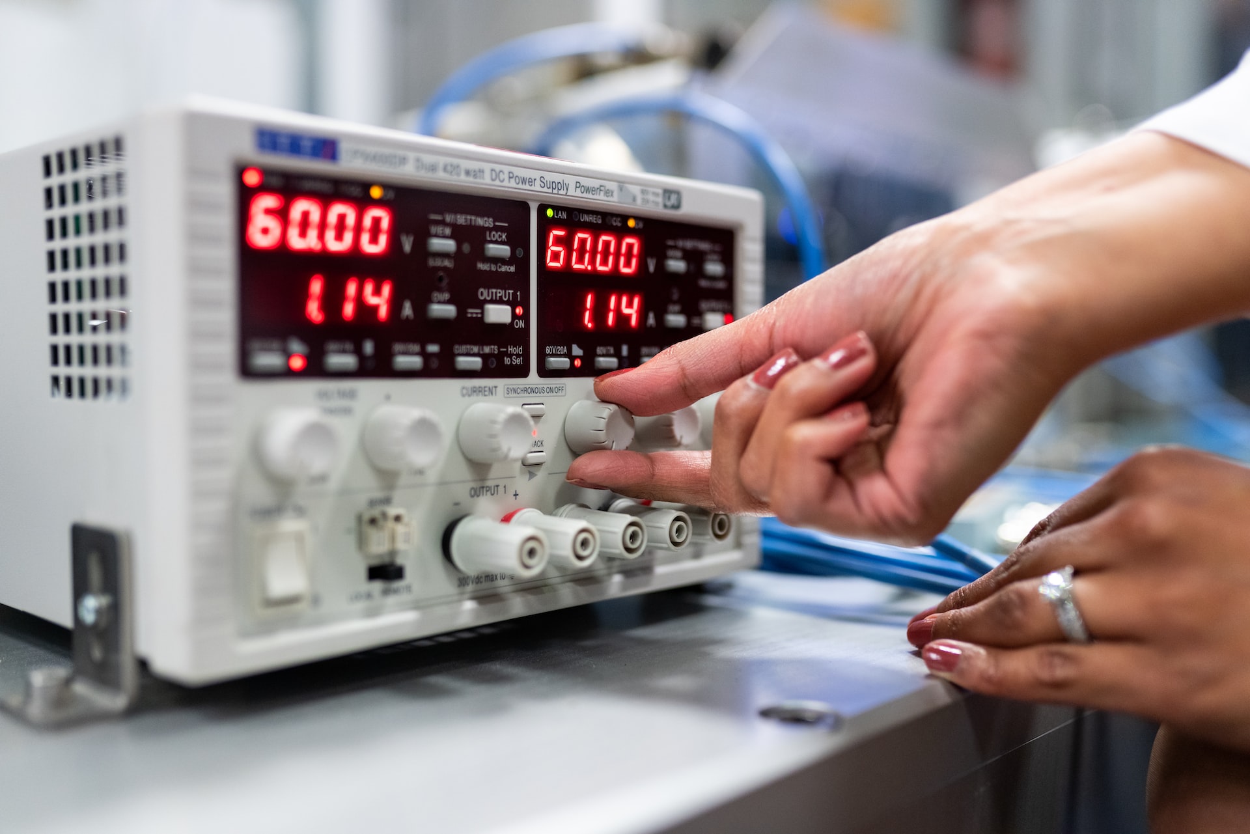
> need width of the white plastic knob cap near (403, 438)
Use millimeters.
20
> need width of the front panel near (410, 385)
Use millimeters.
183
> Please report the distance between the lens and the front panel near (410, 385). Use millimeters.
365
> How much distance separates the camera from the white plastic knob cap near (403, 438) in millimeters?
348
